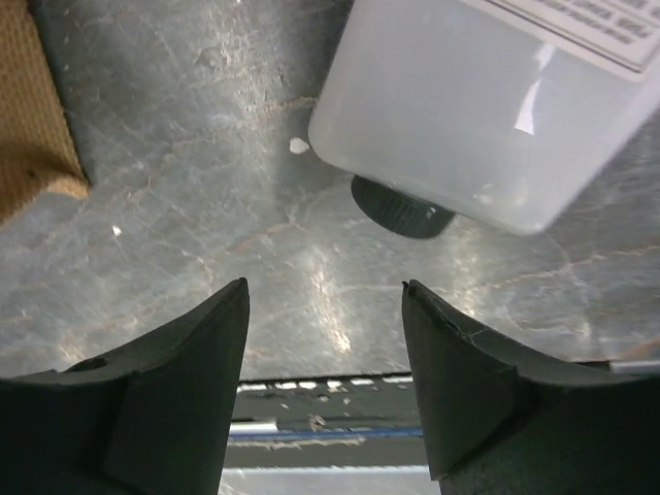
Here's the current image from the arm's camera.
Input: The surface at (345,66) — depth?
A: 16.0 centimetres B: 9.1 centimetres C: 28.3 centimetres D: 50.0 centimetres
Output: B
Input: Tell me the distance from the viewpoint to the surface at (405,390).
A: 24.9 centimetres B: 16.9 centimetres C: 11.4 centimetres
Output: A
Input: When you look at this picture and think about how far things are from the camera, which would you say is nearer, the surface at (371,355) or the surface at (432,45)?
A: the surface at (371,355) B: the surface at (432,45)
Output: B
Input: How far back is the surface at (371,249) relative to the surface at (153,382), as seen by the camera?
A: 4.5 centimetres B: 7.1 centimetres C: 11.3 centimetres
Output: C
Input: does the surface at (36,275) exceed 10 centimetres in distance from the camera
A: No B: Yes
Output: B
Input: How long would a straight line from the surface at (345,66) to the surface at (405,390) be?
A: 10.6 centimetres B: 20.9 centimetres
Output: B
